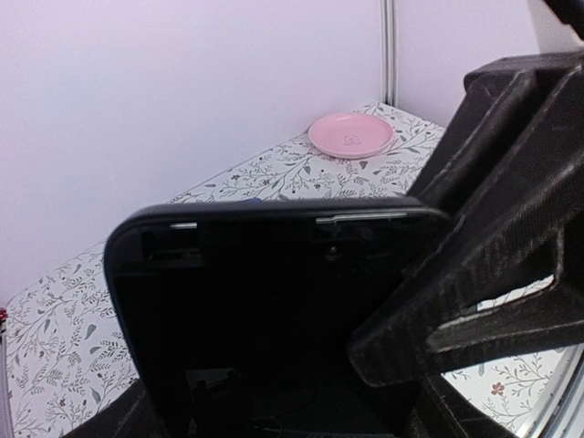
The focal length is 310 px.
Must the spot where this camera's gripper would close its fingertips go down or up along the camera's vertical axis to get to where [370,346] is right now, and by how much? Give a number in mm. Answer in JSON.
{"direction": "up", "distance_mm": 26}

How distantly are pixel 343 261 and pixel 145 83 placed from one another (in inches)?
22.13

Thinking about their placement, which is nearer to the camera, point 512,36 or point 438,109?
point 512,36

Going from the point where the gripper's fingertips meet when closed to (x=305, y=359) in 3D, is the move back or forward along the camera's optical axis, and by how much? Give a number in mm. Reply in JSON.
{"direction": "back", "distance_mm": 30}

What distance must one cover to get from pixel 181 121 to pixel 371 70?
543 mm

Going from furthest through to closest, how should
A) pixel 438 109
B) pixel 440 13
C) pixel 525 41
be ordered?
1. pixel 438 109
2. pixel 440 13
3. pixel 525 41

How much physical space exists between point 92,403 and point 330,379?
450 millimetres

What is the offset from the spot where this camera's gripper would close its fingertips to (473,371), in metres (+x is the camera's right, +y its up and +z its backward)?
(0.227, -0.143, -0.212)

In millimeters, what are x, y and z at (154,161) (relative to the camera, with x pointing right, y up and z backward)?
(-266, 106, -572)

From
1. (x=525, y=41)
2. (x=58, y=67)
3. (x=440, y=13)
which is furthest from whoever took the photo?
(x=440, y=13)

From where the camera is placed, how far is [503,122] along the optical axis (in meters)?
0.06

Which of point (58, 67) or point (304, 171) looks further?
point (304, 171)

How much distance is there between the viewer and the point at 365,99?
32.69 inches

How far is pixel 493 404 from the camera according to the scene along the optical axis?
0.879 feet

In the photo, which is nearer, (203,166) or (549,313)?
(549,313)

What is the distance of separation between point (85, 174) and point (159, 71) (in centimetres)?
23.5

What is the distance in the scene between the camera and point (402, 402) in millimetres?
72

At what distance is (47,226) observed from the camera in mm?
484

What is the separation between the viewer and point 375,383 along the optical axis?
60mm

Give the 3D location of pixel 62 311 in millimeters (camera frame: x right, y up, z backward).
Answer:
(-415, -178, -447)

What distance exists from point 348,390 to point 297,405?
0.01 m

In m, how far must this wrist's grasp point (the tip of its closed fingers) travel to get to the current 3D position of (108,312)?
0.47

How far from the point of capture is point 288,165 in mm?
667

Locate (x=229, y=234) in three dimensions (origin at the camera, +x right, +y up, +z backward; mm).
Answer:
(-10, -3, -50)

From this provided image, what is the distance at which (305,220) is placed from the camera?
51mm

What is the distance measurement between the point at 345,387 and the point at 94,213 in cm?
62.0

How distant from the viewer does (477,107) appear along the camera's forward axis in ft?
0.23
